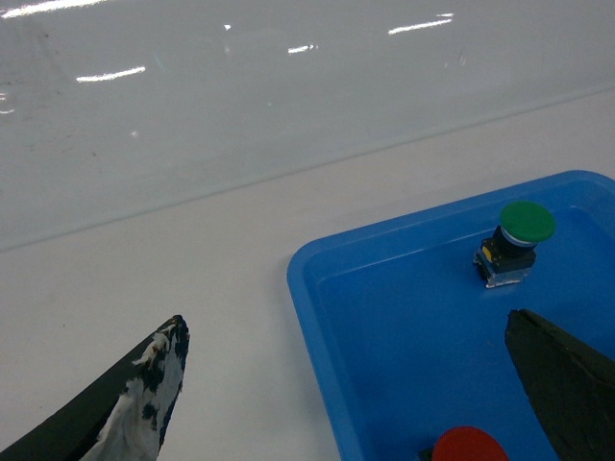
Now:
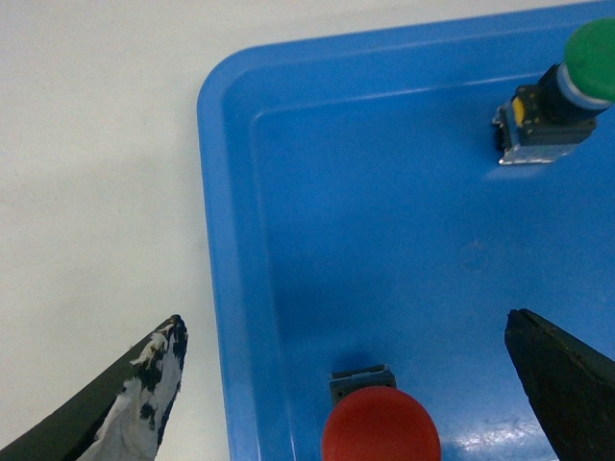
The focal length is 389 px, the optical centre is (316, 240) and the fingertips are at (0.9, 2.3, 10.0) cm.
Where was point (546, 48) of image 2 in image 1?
[490, 215]
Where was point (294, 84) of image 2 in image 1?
[343, 258]
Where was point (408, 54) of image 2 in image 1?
[410, 230]
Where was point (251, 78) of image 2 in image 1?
[317, 257]
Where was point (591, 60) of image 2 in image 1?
[516, 223]
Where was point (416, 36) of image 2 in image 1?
[411, 219]
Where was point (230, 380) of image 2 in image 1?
out of view
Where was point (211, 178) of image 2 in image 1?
[304, 318]
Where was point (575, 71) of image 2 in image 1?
[509, 229]
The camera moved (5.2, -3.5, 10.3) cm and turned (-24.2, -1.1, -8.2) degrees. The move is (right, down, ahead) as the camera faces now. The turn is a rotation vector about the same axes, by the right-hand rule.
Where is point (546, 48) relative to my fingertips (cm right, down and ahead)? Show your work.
In image 1: (490, 215)
Lens distortion: small, but the point shifts too little to triangulate reliably
Depth by eye ≈ 22.9 cm
Right of the camera ≈ 13.7 cm
Down from the camera ≈ -11.5 cm
Offset = (right, down, depth) - fingertips = (13.7, -11.5, 22.9) - (0.9, 2.3, 10.0) = (12.8, -13.8, 12.9) cm
Would closing now pinch that exact spot? no
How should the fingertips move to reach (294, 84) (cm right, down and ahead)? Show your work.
In image 1: (343, 258)
Lens distortion: small
Corrected for the turn = (343, 258) rotated by (24.2, 1.1, 8.2) degrees = (362, 92)
Parallax in x = 362 - 294 = 68 px
Pixels from centre = 362 - 316 = 46 px
Depth = (focal length · move right - pixels from centre · move ahead) / parallax = (389 · 5.2 - 46 · 10.3) / 68 = (2022.8 - 473.8) / 68 = 1549 / 68 = 22.8 cm
Right of the camera = (x - centre x) · depth / focal length = (294 - 316) · 22.8 / 389 = -1.3 cm
Down from the camera = (y - centre y) · depth / focal length = (84 - 240) · 22.8 / 389 = -9.1 cm
Offset = (right, down, depth) - fingertips = (-1.3, -9.1, 22.8) - (0.9, 2.3, 10.0) = (-2.2, -11.4, 12.8) cm
Would closing now pinch that exact spot? no
